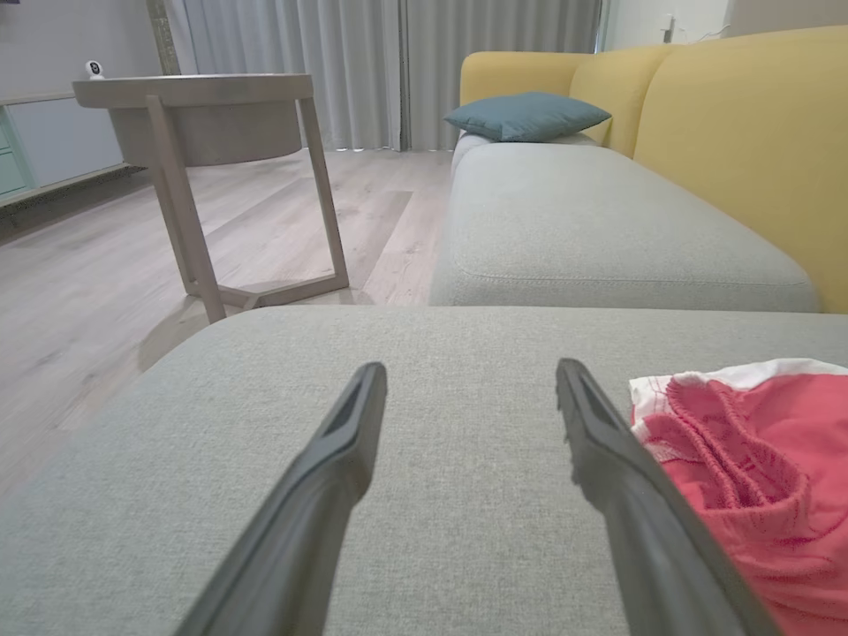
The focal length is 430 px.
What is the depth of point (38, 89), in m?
1.934
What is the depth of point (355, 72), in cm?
322.9
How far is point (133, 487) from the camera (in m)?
0.244
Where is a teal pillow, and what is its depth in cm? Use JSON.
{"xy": [529, 116], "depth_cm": 154.0}
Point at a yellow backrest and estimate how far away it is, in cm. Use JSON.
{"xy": [844, 131], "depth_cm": 61.3}
